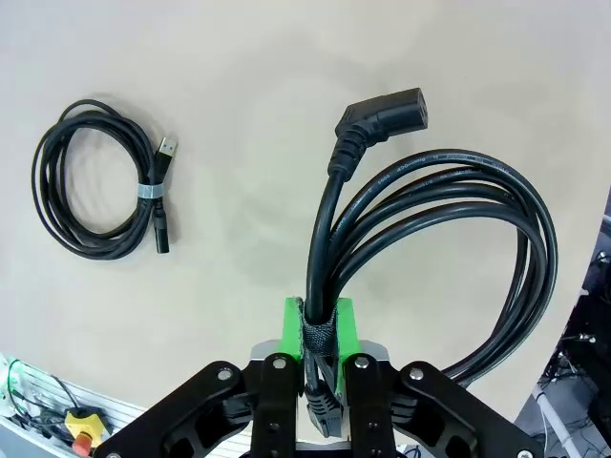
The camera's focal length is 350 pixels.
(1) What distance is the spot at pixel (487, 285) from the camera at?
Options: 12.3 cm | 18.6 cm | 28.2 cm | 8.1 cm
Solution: 28.2 cm
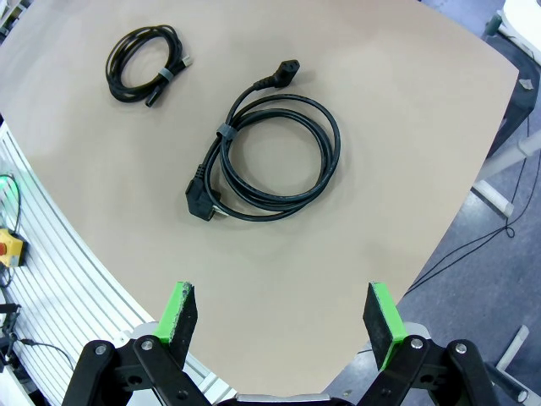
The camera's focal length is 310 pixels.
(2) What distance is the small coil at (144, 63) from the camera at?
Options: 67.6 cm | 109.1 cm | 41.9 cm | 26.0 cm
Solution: 41.9 cm
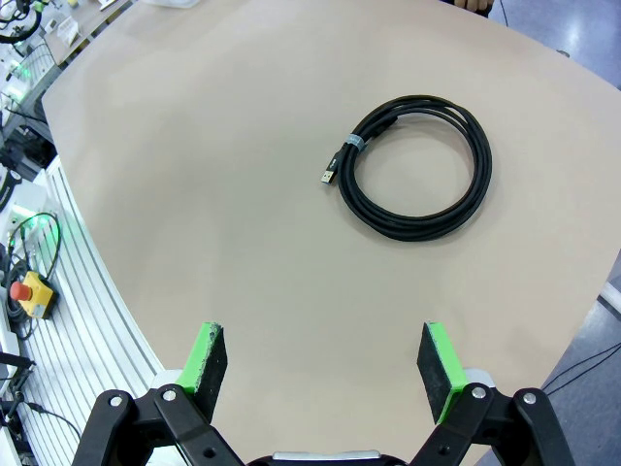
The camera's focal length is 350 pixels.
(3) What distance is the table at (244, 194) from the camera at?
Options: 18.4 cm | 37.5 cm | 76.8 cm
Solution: 37.5 cm
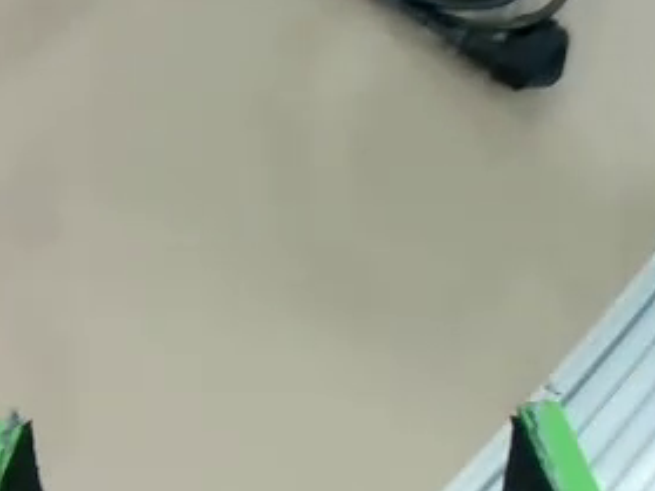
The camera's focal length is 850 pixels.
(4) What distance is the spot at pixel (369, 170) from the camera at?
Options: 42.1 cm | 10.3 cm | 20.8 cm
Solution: 42.1 cm
